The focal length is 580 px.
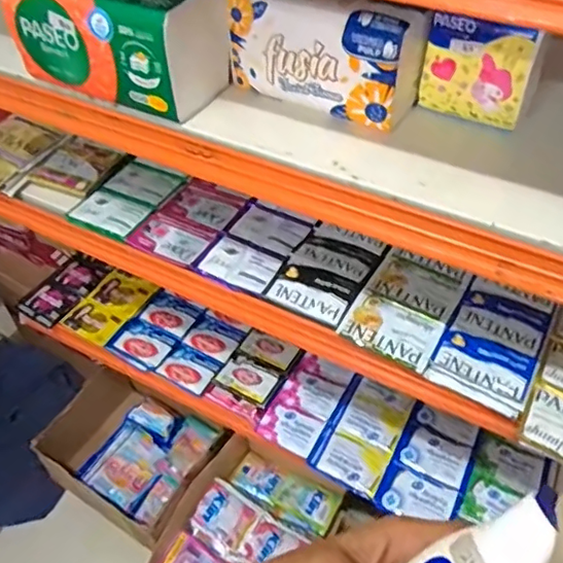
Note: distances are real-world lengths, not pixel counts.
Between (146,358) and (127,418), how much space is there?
53.8 centimetres

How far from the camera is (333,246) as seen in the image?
0.696 m

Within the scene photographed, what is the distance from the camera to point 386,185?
47.4 centimetres

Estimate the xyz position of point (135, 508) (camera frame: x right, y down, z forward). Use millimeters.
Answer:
(-305, 470, 1323)

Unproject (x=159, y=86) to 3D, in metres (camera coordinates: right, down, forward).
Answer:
(-0.108, -0.173, 0.502)

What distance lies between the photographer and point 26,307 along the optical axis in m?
1.082

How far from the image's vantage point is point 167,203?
0.771m

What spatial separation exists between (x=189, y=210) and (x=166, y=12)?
1.073 ft

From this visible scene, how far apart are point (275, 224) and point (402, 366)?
25.2 centimetres

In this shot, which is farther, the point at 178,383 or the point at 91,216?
the point at 178,383

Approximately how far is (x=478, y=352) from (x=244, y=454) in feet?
2.906

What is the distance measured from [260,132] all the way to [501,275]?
0.250m

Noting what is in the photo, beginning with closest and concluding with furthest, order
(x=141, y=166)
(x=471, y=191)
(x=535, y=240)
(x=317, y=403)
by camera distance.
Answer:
(x=535, y=240) → (x=471, y=191) → (x=141, y=166) → (x=317, y=403)

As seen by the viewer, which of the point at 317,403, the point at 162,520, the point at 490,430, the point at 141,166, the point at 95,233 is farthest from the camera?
the point at 162,520

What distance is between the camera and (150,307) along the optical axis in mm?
1043

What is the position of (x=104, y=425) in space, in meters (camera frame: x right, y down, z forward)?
(-0.418, 0.333, 1.473)

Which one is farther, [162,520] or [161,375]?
[162,520]

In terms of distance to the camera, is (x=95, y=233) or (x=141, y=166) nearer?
(x=95, y=233)

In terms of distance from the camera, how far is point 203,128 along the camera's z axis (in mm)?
543

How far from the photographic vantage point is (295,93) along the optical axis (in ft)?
1.737

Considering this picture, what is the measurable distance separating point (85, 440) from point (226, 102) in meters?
1.120

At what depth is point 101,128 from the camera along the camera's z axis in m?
0.584

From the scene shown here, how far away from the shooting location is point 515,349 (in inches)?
23.02
